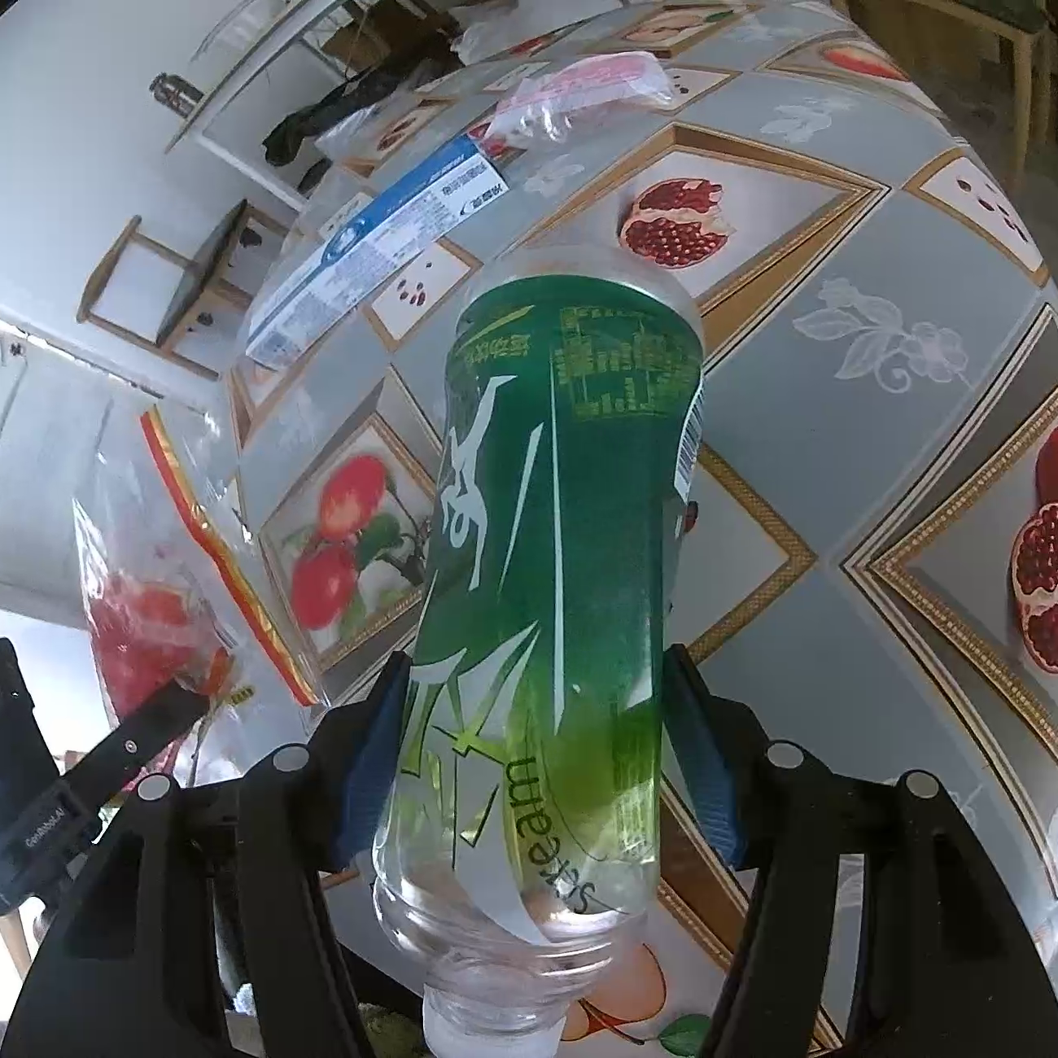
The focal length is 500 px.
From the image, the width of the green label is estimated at 4.8 cm.
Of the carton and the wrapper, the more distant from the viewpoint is the carton.
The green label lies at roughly 9.4 cm from the camera.
